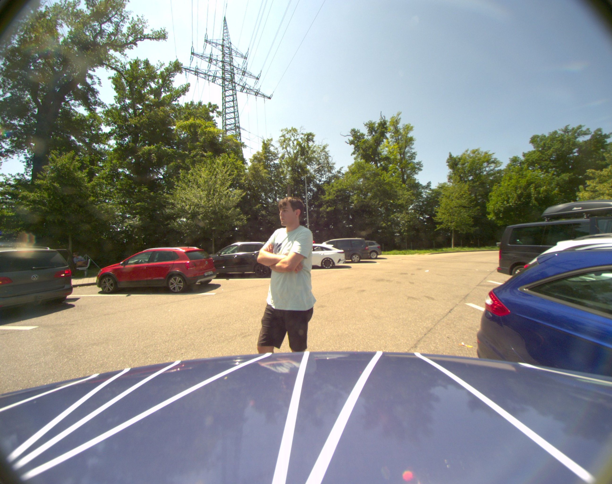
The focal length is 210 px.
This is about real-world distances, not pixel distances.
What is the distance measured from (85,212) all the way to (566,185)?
7306 centimetres

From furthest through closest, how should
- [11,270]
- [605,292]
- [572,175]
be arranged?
[572,175] → [11,270] → [605,292]

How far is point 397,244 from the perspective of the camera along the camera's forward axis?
109ft

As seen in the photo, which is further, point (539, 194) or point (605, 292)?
point (539, 194)

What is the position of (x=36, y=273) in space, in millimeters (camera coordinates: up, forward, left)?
(-741, 5419, 6820)

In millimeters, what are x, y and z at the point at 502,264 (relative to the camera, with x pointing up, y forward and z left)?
(-642, 7038, -6399)

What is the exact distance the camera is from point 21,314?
5651 millimetres

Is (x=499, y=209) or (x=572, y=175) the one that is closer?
(x=499, y=209)

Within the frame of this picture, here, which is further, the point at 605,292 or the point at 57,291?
the point at 57,291

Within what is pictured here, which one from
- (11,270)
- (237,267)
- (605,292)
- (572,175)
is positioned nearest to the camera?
(605,292)

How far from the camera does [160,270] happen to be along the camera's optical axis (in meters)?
6.87

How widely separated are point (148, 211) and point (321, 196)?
1865 centimetres

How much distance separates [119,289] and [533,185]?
36.3 metres

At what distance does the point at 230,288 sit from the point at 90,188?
448 inches

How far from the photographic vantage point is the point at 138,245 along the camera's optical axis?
1992 cm

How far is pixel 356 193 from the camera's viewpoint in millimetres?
28907

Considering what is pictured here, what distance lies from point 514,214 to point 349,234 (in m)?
19.6

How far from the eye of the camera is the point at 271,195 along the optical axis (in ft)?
100

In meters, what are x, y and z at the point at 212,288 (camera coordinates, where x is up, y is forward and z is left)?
(-1.66, 8.12, 3.56)

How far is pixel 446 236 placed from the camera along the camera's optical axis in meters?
37.4

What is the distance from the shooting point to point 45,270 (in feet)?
17.7

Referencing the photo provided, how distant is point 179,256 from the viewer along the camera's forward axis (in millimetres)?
7035

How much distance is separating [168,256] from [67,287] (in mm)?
2418
